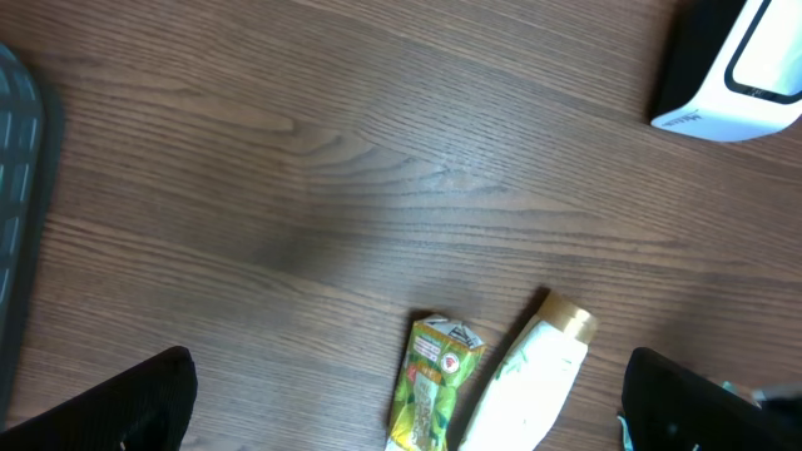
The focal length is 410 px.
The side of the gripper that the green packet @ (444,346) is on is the right.
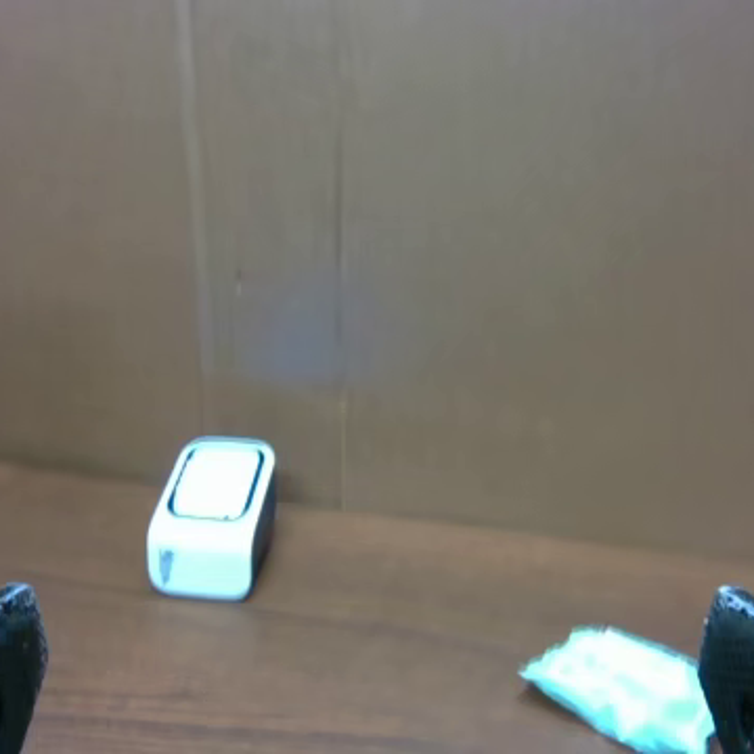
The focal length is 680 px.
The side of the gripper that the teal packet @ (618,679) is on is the right.
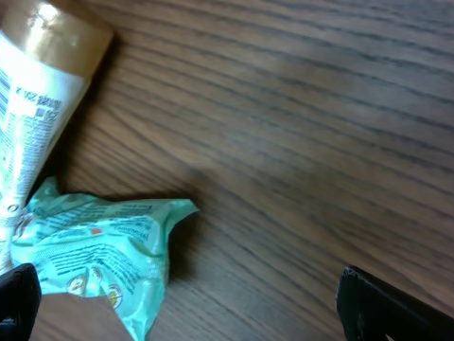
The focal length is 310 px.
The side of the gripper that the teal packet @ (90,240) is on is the left.
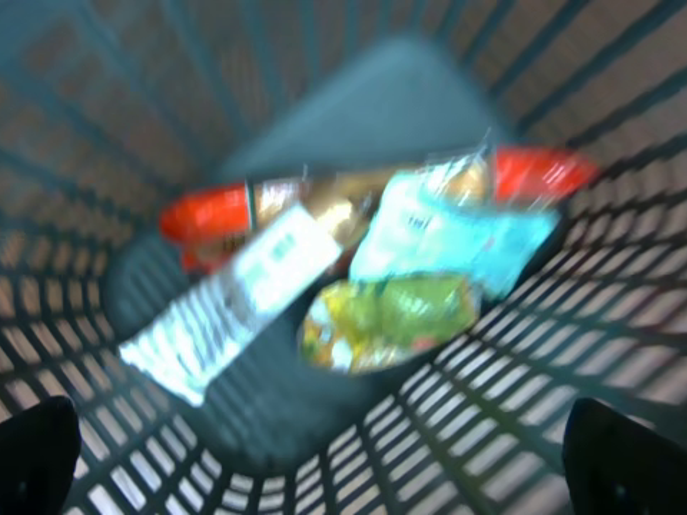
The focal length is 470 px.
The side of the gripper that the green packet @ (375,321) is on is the right.
